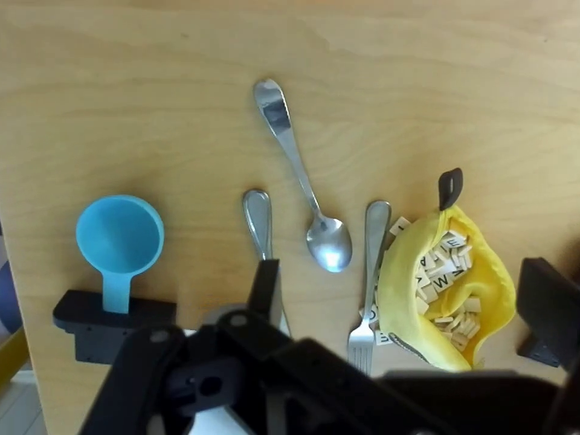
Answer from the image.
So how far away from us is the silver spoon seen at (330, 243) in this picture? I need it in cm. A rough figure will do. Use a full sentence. Along the camera's viewing axis, the silver spoon seen at (330, 243) is 43 cm out.
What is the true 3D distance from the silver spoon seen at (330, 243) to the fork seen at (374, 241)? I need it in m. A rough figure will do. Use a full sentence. The straight-line distance between the silver spoon seen at (330, 243) and the fork seen at (374, 241) is 0.04 m.
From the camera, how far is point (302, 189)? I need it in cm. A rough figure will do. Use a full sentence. Along the camera's viewing axis, point (302, 189) is 42 cm out.
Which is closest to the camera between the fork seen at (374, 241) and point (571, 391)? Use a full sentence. Depth-wise, of the fork seen at (374, 241) and point (571, 391), the nearer is point (571, 391).
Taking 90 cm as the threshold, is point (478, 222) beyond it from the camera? no
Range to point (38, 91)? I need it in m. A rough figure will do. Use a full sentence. Point (38, 91) sits 0.39 m from the camera.
